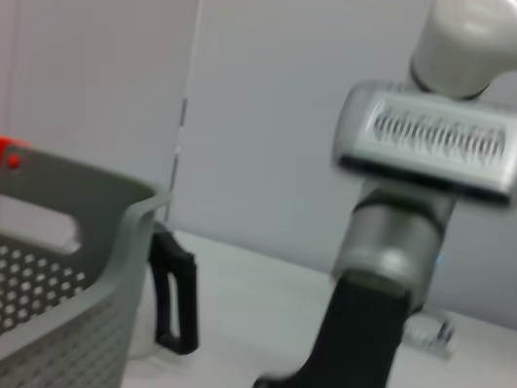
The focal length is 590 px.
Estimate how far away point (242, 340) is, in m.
0.632
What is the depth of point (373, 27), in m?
0.832
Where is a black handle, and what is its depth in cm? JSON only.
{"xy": [168, 258], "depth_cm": 50.8}
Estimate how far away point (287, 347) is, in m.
0.641
